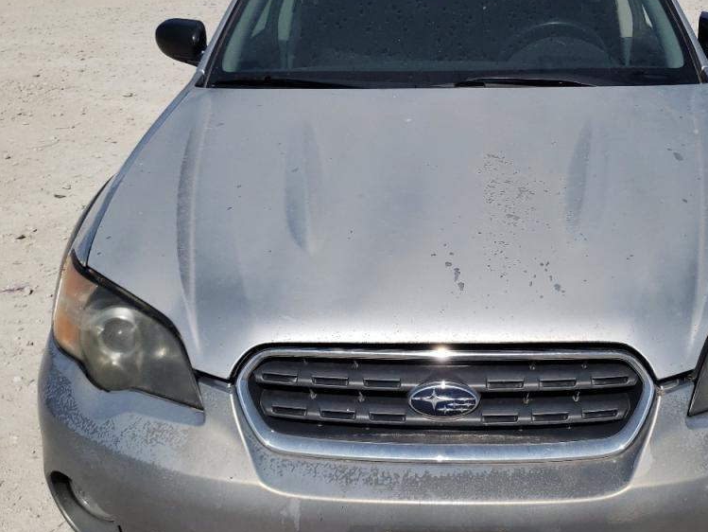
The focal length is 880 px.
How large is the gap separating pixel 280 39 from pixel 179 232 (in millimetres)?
1189

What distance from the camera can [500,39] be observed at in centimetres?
292

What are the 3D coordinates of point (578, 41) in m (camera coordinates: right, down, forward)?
(0.77, -0.77, 2.93)

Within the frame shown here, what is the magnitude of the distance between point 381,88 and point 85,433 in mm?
1401

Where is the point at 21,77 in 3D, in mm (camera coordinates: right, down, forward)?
(-3254, -1861, 8974)

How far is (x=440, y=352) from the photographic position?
5.73ft

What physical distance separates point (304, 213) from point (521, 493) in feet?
2.79

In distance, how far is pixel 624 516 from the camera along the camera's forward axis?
63.9 inches

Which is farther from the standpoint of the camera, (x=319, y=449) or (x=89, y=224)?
(x=89, y=224)

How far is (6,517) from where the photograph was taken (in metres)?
2.75

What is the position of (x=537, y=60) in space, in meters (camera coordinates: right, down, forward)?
(0.61, -0.68, 2.86)

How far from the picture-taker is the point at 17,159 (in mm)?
6213

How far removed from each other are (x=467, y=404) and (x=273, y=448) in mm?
389

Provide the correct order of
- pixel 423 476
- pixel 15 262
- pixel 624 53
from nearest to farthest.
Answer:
pixel 423 476 → pixel 624 53 → pixel 15 262

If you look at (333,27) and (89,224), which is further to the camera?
(333,27)

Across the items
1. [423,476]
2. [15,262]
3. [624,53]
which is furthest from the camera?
[15,262]

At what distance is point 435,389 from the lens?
1734mm

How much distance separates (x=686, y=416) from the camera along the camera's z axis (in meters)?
1.69

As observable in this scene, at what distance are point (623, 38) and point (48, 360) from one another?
2.11m

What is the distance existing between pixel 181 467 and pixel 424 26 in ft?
5.86

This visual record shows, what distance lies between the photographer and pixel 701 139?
235cm

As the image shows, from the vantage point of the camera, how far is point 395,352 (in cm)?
176

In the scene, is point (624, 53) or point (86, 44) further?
point (86, 44)
